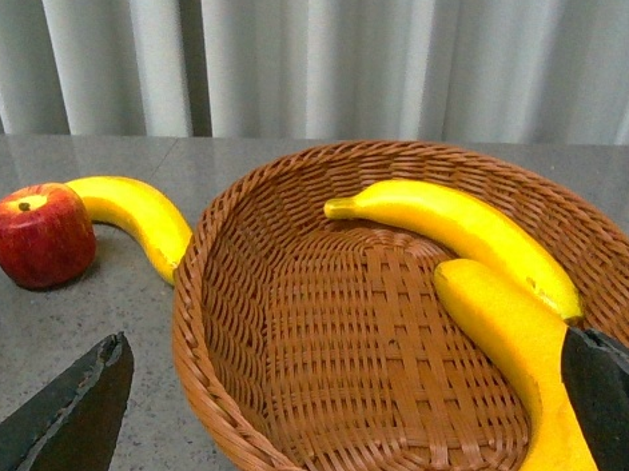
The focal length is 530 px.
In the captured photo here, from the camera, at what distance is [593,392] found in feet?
0.305

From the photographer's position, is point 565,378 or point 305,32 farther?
point 305,32

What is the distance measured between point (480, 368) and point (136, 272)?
244 millimetres

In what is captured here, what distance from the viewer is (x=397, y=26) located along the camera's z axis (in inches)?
23.37

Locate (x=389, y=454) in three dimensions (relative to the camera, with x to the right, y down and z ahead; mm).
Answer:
(35, 103, 252)

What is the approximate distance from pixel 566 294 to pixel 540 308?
2.4 cm

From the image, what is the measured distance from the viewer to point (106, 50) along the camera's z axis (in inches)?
23.95

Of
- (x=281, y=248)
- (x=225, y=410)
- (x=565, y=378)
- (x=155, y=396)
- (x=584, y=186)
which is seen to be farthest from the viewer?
(x=584, y=186)

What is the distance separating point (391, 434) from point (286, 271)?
0.144 m

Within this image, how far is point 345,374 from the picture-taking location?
29.3 cm

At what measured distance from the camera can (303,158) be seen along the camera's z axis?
41.3 centimetres

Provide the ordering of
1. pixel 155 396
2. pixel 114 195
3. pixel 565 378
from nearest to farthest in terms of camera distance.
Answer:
pixel 565 378 < pixel 155 396 < pixel 114 195

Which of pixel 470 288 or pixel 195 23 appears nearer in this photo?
pixel 470 288

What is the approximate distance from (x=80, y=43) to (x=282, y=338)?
460 mm

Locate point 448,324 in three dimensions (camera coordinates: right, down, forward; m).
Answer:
(0.081, 0.055, 0.330)

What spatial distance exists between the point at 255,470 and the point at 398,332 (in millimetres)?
161

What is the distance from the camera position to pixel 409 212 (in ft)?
1.316

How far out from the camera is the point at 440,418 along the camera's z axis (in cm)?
27.1

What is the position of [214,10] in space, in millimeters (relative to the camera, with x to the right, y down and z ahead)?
(-107, -242, 558)

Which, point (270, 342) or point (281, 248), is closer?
point (270, 342)

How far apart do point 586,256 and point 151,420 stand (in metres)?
0.273

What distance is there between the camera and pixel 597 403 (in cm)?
9.2

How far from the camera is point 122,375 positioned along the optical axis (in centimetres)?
9.7
